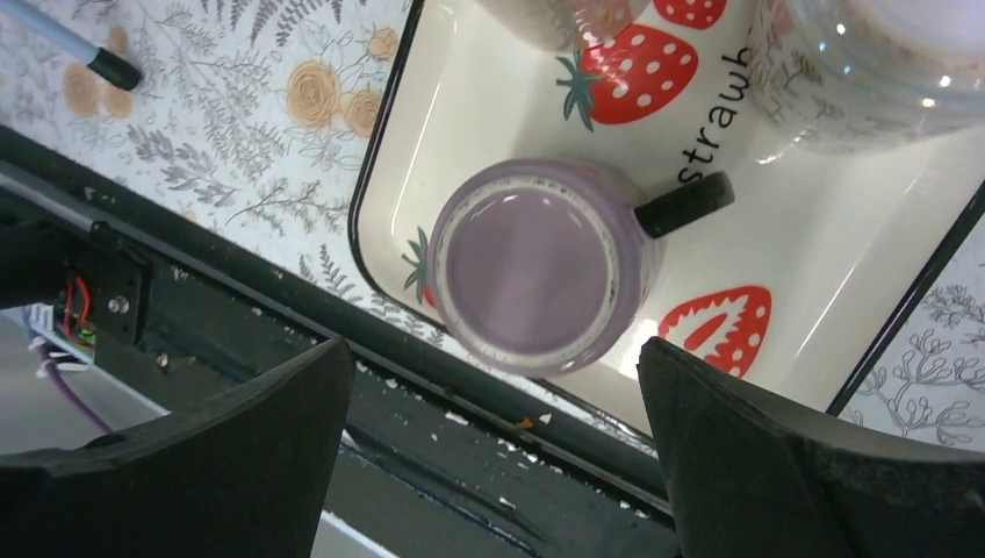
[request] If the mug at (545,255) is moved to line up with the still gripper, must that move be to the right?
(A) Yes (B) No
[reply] B
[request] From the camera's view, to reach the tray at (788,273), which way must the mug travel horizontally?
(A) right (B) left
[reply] A
